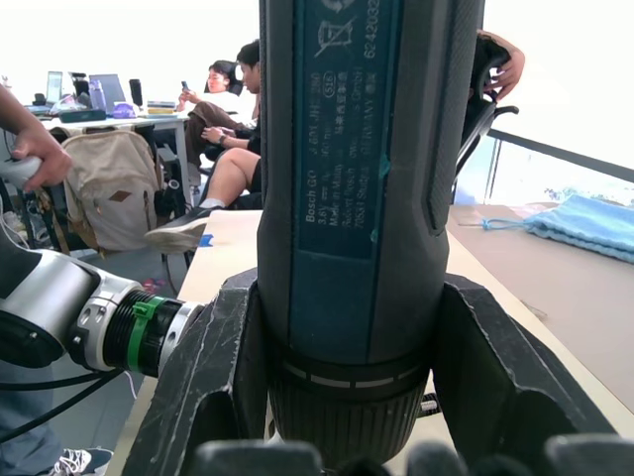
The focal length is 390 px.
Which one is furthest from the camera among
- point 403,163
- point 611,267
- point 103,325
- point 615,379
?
point 611,267

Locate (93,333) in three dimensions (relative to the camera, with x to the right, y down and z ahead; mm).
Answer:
(-151, 67, 264)

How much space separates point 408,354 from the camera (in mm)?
74

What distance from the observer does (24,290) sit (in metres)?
0.26

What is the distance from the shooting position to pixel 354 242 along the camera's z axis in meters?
0.06

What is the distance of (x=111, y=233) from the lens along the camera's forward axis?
1.26 m

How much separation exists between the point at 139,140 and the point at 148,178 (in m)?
0.12

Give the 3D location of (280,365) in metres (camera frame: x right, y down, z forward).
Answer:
(-0.007, 0.026, 0.079)

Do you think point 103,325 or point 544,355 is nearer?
point 544,355

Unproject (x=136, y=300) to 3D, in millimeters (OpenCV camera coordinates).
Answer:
(-128, 48, 279)

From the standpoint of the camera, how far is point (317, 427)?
0.266 feet

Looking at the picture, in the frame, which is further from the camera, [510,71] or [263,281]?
[510,71]

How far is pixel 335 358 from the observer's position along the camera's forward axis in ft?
0.23

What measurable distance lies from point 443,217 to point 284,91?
3.3 centimetres

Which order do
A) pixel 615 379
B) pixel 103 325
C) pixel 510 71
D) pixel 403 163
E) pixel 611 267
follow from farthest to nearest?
pixel 510 71 → pixel 611 267 → pixel 615 379 → pixel 103 325 → pixel 403 163

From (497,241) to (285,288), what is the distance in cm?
59.7

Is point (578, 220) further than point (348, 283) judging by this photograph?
Yes

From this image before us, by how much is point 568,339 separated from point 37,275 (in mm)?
462

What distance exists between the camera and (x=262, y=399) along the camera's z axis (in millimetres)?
74

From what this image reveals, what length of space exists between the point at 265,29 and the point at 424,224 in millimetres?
40

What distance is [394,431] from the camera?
0.08 m

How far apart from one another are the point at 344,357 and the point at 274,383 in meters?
0.02

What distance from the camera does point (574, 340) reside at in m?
0.38
